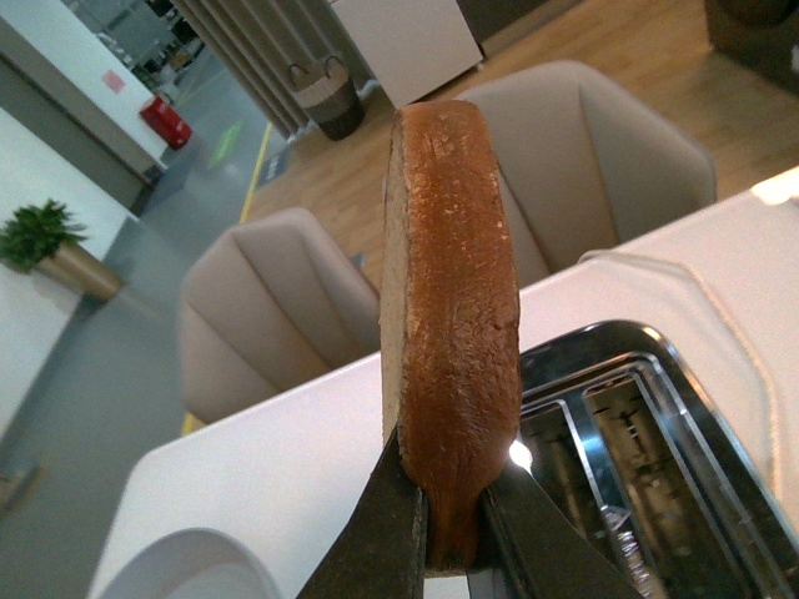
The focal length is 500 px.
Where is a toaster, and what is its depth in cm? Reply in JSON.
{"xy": [637, 437], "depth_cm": 39.4}
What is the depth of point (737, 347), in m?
0.505
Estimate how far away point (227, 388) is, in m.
0.986
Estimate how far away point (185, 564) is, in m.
0.303
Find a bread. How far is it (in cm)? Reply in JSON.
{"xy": [452, 312], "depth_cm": 7.7}
